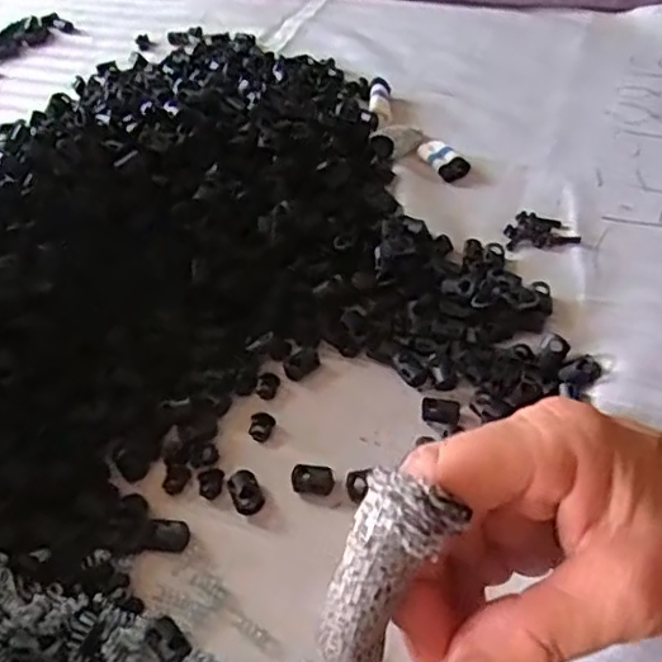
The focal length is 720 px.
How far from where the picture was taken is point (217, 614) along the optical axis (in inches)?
12.77

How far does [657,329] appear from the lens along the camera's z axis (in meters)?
0.382

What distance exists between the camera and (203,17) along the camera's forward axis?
0.727 metres

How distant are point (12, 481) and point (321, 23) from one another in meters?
0.521

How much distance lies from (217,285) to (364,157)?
5.91 inches

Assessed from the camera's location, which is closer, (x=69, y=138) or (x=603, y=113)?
(x=69, y=138)

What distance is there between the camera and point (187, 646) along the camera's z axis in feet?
1.032

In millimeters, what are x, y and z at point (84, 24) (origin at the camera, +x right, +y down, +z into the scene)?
(-261, -325, 762)

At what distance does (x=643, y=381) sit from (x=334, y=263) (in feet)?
0.606

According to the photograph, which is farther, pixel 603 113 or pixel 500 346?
pixel 603 113

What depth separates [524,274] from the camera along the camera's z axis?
1.409 feet

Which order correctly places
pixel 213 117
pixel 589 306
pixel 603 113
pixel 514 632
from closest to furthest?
pixel 514 632 → pixel 589 306 → pixel 213 117 → pixel 603 113

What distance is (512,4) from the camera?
634 mm

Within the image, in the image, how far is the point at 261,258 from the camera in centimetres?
43.2

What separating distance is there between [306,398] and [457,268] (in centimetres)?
12.0

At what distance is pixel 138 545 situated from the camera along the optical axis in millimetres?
351

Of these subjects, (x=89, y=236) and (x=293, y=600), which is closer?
(x=293, y=600)

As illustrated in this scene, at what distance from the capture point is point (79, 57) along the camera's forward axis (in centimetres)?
71.1

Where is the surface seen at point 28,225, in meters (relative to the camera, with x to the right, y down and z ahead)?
(-0.164, -0.058, 0.398)

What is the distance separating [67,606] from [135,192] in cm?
22.7

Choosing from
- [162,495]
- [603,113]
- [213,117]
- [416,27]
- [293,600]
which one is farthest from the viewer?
[416,27]

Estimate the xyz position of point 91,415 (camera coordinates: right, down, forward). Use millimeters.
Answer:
(-120, 42, 374)

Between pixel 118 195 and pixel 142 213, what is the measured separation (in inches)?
0.67
